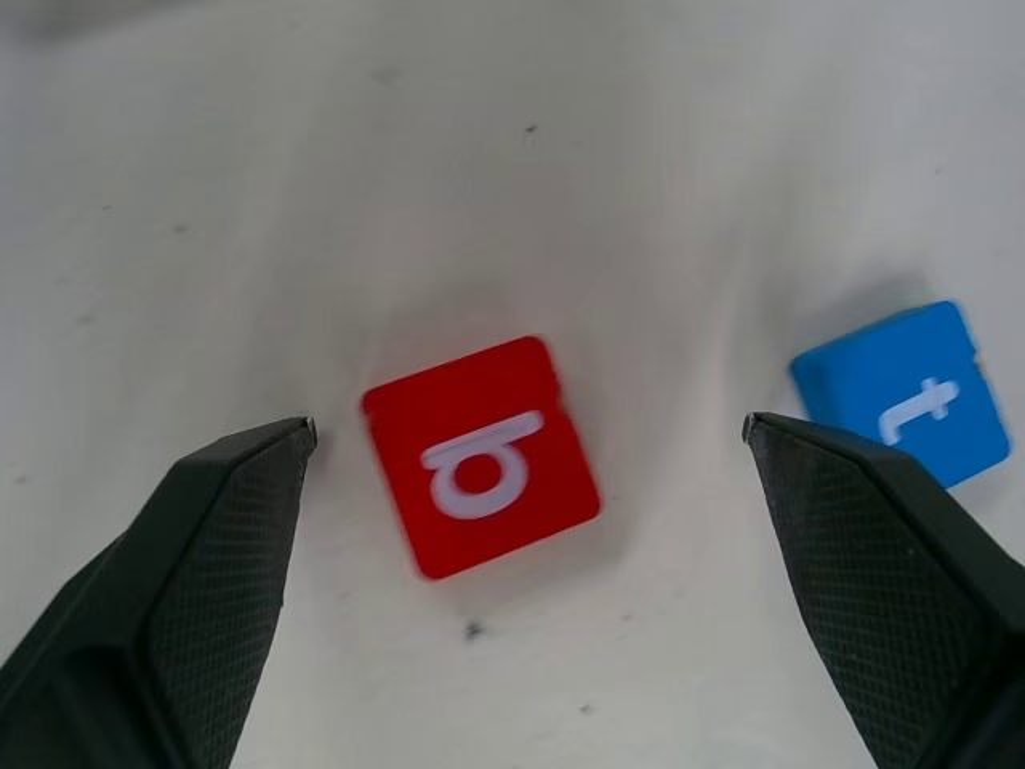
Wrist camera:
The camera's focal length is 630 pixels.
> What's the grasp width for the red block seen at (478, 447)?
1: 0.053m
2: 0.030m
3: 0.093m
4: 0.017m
2
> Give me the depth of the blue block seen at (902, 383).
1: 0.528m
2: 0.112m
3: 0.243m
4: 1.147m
2
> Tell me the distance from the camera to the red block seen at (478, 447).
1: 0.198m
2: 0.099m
2
